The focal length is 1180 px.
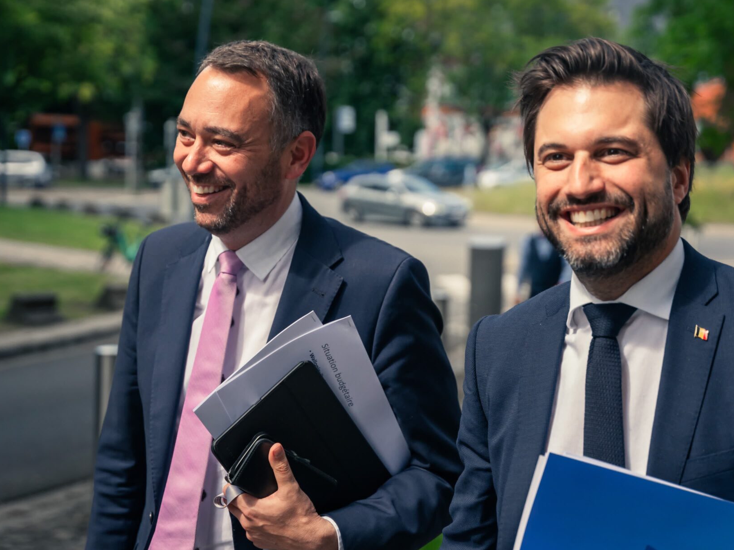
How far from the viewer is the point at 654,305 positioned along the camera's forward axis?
1.89 meters

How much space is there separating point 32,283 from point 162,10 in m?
41.5

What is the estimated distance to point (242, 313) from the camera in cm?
254

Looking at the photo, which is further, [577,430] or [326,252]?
[326,252]

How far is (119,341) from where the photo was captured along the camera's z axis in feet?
8.70

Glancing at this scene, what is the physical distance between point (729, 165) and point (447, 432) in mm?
45989

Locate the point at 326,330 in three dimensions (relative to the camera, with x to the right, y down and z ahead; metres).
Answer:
(-0.08, 0.10, 2.20)

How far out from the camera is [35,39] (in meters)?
34.7

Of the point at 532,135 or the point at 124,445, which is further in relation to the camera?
the point at 124,445

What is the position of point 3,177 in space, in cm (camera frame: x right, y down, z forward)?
(-1073, -287, 3442)

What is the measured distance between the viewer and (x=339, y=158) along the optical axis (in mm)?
65923

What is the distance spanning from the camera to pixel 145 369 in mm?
2583

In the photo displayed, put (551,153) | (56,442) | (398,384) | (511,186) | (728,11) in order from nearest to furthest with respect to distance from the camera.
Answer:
(551,153)
(398,384)
(56,442)
(728,11)
(511,186)

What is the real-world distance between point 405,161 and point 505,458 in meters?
66.5

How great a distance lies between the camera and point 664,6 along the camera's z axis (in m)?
21.2

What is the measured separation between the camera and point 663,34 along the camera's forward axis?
12.5m

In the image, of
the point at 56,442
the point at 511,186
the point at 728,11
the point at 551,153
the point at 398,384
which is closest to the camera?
the point at 551,153

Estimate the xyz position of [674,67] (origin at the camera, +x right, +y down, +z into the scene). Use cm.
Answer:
(56, -38, 215)

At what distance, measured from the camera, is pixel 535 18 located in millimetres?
60367

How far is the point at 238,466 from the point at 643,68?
970 mm

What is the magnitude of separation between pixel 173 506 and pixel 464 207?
1281 inches

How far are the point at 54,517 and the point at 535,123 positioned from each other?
18.2 feet

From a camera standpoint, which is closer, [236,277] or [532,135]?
[532,135]
